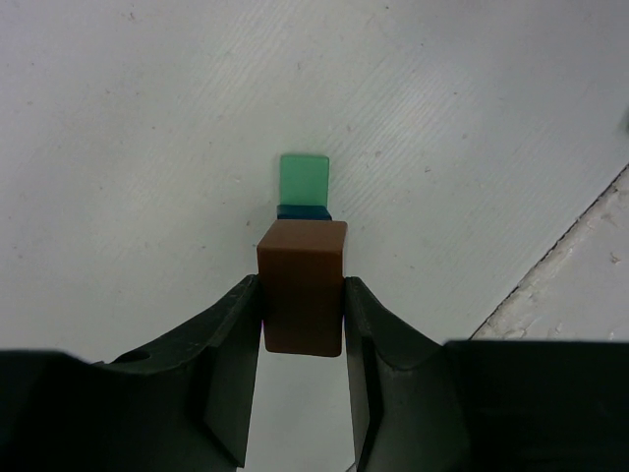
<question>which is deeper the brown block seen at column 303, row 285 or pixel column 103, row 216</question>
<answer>pixel column 103, row 216</answer>
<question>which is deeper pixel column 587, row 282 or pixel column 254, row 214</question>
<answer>pixel column 587, row 282</answer>
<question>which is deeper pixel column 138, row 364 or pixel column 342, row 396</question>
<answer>pixel column 342, row 396</answer>
